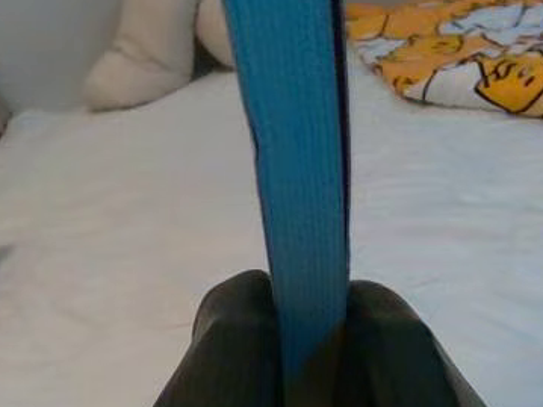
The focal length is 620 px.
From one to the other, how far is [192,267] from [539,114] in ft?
1.41

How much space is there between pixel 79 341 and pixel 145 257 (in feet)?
0.45

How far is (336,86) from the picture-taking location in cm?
6.9

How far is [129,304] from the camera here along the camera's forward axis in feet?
1.75

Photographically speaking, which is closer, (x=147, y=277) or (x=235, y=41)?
(x=235, y=41)

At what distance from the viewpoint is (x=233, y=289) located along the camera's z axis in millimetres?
85

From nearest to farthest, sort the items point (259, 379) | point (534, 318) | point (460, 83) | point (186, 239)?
point (259, 379) < point (534, 318) < point (186, 239) < point (460, 83)

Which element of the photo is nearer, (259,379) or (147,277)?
(259,379)

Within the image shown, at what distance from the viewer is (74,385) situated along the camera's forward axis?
0.44 meters

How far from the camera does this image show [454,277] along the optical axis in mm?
471

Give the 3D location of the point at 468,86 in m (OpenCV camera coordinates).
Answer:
(0.244, -0.144, 0.776)

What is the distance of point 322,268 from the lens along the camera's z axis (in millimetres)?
76

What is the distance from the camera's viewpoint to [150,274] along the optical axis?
1.895 feet

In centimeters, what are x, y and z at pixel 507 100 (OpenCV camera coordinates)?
(27.7, -12.0, 73.4)

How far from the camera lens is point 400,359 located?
2.72 inches

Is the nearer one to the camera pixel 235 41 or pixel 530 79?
pixel 235 41

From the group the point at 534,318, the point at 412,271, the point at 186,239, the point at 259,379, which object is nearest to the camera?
the point at 259,379

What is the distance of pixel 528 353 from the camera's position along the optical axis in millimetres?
390

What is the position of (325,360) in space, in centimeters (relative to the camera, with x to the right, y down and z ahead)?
(0.7, 2.1, 8.2)

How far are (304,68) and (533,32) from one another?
1017mm

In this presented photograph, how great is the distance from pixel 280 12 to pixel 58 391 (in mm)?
438

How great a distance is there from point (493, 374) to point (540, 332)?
0.163 feet
